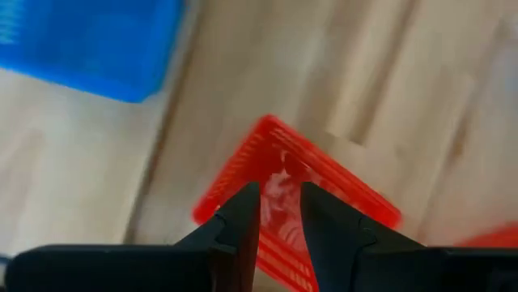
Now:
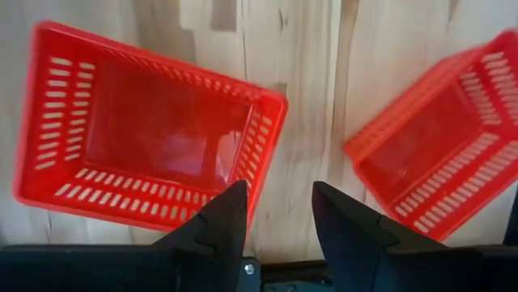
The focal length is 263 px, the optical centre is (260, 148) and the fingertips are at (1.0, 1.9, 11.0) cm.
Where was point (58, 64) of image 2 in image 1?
[256, 137]
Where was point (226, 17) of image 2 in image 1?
[360, 135]
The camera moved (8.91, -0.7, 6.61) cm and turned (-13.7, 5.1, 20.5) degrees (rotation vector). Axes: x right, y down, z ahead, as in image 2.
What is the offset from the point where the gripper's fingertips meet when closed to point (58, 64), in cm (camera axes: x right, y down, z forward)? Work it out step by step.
In image 1: (256, 137)
Lens distortion: small
Without the rotation = (256, 137) rotated by (13.7, -5.1, -20.5) degrees = (217, 80)
Shift in x = 217 − 58 = 159 px
Pixels from centre = 217 − 260 = -43 px
Depth = (focal length × move right − pixels from centre × move ahead) / shift = (263 × 8.91 − (-43) × 6.61) / 159 = (2343.33 − (-284.23)) / 159 = 2627.56 / 159 = 16.5 cm
Right of the camera ≈ -12.9 cm
Down from the camera ≈ -5.3 cm
From the fingertips = (right, down, depth) − fingertips = (-12.9, -5.3, 16.5) − (1.0, 1.9, 11.0) = (-13.9, -7.2, 5.5) cm
If I closed now, would that point be between the fingertips? no
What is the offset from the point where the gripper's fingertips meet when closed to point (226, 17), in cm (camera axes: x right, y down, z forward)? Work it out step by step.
In image 1: (360, 135)
Lens distortion: small
Without the rotation = (360, 135) rotated by (13.7, -5.1, -20.5) degrees = (317, 41)
Shift in x = 317 − 226 = 91 px
Pixels from centre = 317 − 260 = 57 px
Depth = (focal length × move right − pixels from centre × move ahead) / shift = (263 × 8.91 − 57 × 6.61) / 91 = (2343.33 − 376.77) / 91 = 1966.56 / 91 = 21.6 cm
Right of the camera ≈ -2.9 cm
Down from the camera ≈ -10.9 cm
From the fingertips = (right, down, depth) − fingertips = (-2.9, -10.9, 21.6) − (1.0, 1.9, 11.0) = (-3.9, -12.8, 10.6) cm
If I closed now, would that point be between the fingertips? no
